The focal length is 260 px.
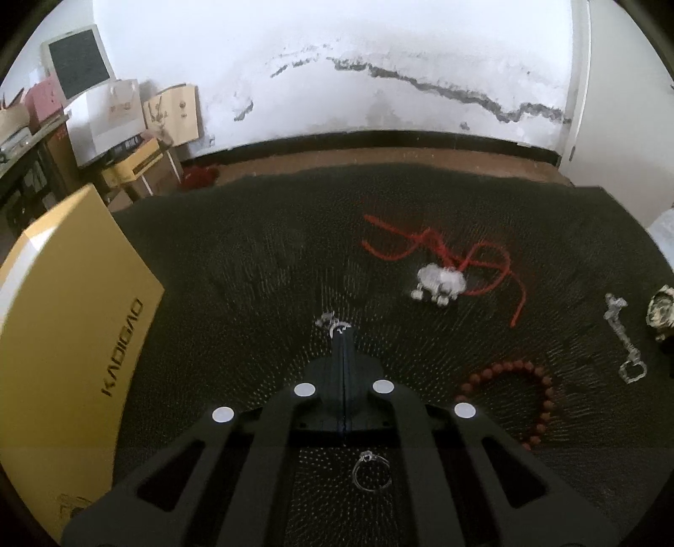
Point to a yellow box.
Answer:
[72, 337]

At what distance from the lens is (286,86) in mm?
1064

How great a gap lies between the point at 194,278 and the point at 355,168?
0.205 metres

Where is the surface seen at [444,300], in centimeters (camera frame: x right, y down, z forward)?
(6.6, 1.7, 15.0)

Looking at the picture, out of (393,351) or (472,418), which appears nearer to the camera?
(472,418)

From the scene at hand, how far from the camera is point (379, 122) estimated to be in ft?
3.984

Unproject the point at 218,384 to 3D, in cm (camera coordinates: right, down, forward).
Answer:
(-7.1, 6.7, 13.2)

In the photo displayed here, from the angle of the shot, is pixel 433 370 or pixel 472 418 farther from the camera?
pixel 433 370

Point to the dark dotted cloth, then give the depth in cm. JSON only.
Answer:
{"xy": [253, 274], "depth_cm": 18.6}

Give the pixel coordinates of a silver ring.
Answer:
(373,471)

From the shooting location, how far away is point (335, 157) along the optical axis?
4.200 ft

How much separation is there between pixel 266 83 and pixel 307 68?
22.7 cm

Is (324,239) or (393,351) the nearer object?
(393,351)

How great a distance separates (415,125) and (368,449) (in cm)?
148.1

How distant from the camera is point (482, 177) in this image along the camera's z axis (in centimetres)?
25.3

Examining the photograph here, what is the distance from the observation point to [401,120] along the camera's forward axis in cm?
119.5

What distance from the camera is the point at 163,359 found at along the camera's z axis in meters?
0.143

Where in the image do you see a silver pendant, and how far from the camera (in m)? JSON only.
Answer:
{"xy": [440, 282], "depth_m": 0.156}

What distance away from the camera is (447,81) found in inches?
38.91

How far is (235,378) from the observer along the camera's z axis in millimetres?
135

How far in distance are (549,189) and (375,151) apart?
1.199 metres

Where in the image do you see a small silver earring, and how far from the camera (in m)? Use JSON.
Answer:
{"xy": [331, 322], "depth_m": 0.155}

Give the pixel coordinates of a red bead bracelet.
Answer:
(535, 391)
